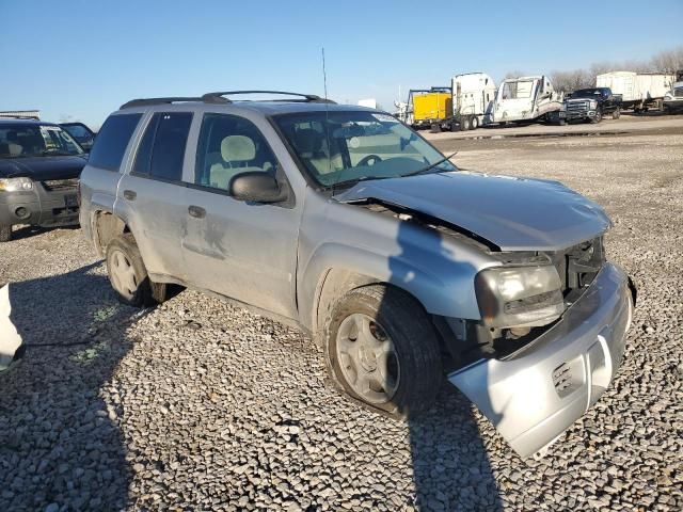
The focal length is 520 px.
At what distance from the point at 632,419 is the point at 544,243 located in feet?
3.98

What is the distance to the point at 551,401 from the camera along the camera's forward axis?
2396 mm

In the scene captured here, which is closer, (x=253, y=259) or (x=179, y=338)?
(x=253, y=259)

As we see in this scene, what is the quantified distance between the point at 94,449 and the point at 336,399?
1395 mm

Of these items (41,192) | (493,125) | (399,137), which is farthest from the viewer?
(493,125)

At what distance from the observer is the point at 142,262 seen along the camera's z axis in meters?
4.70

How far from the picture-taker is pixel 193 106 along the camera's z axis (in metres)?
4.16

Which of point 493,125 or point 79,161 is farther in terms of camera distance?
point 493,125

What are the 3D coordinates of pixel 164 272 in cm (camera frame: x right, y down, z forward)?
(-153, 14, 450)

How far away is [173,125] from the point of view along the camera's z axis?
427 cm

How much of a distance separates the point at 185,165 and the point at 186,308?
1.50 metres

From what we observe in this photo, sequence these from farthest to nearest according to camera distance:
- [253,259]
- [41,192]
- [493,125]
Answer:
[493,125] > [41,192] > [253,259]

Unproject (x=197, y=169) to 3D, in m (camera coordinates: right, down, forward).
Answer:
(-1.09, -0.66, 3.96)

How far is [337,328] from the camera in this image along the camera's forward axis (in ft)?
10.0

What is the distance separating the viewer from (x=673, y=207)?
8.18 m

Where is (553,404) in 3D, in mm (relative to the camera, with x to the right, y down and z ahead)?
(976, 686, 2400)

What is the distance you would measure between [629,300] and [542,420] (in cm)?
124

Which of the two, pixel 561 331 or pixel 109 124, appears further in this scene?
pixel 109 124

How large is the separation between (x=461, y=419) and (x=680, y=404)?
1273 millimetres

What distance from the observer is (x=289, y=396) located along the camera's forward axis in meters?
3.32

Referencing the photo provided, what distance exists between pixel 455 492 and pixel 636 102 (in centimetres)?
4804

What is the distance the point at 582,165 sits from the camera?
44.9 feet

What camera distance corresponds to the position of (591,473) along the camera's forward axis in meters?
2.52
